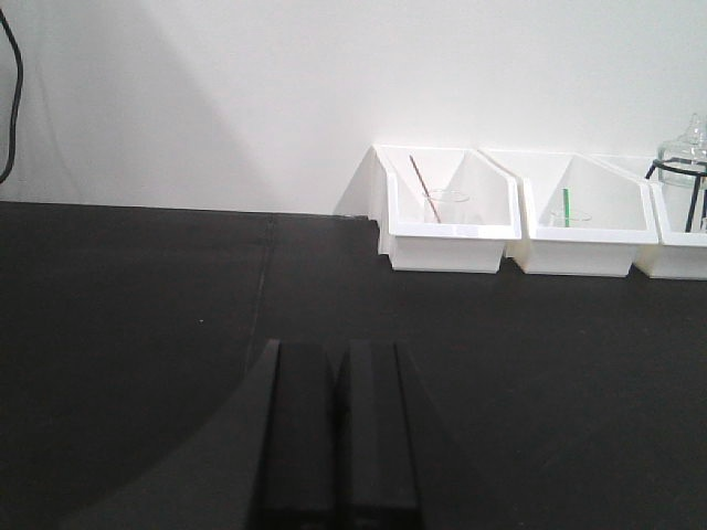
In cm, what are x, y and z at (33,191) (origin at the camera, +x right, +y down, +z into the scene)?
(-43.5, -7.1, 78.5)

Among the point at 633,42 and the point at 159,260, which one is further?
the point at 633,42

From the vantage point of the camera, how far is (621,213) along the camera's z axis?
0.67 m

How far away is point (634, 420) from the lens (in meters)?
0.40

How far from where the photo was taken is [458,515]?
0.07m

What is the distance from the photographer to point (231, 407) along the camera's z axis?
90 mm

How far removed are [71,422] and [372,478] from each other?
356mm

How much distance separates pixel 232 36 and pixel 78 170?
0.29 m

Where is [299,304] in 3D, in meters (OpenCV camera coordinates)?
(-0.040, 0.063, 0.550)

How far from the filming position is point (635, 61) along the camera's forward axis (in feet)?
2.53

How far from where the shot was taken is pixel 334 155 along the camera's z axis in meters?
0.79

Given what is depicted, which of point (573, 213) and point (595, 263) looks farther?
point (573, 213)

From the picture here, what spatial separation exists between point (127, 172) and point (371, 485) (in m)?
0.78

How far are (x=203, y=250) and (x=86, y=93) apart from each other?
0.28 metres

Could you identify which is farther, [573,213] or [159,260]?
[573,213]

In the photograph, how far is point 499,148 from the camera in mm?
804

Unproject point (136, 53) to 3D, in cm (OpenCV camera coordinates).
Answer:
(-26.9, -24.9, 73.1)

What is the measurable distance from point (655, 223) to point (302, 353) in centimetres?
64.0

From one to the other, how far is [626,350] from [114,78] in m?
0.69

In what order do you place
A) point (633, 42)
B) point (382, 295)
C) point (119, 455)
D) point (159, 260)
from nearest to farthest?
point (119, 455) < point (382, 295) < point (159, 260) < point (633, 42)

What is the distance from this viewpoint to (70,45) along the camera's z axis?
72.3cm

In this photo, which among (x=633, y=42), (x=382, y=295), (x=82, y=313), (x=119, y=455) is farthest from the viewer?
(x=633, y=42)

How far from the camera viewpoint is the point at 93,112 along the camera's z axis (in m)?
0.75
